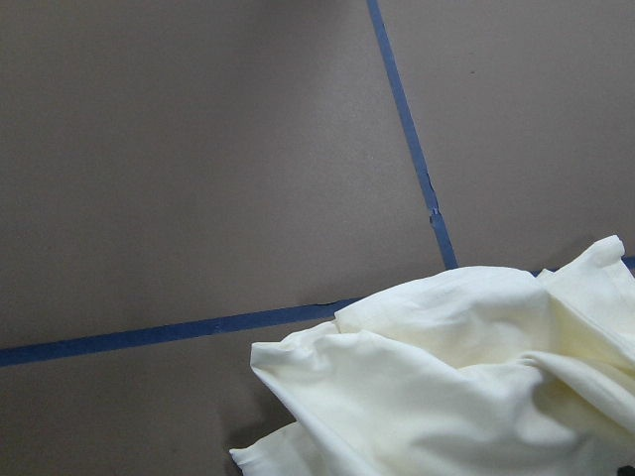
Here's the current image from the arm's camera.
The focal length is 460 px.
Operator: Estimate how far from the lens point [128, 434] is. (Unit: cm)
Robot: 26.1
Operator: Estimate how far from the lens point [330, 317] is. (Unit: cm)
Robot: 30.1
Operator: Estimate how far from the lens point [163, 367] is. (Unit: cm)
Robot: 27.6
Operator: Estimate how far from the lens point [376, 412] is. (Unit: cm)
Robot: 25.8
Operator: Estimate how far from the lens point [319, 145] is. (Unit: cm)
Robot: 34.9
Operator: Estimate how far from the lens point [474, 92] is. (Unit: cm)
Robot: 39.4
